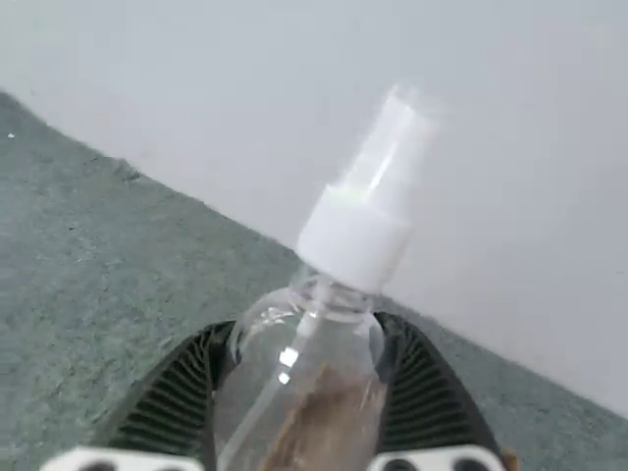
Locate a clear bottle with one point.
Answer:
[299, 382]

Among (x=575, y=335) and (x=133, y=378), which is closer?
(x=133, y=378)

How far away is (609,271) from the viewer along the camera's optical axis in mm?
390

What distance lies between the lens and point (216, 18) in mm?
426

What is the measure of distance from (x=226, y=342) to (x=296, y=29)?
0.358 metres

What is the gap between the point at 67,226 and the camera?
456 mm

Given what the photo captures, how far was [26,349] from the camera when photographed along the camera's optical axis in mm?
340

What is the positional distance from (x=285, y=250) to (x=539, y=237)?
26.5cm

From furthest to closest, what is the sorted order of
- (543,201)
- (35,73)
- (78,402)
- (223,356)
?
(35,73) → (543,201) → (78,402) → (223,356)

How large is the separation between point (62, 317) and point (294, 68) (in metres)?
0.299

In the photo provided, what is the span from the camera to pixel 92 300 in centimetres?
39.1

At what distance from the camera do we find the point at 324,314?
0.112 metres

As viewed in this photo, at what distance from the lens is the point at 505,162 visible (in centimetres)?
38.0

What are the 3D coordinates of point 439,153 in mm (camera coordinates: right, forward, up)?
(104, 399, 75)

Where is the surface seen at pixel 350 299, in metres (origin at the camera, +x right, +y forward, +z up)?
(0.007, 0.113, -0.016)

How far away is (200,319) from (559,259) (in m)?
0.331

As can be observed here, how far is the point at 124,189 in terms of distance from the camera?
525 mm

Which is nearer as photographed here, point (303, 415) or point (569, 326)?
point (303, 415)
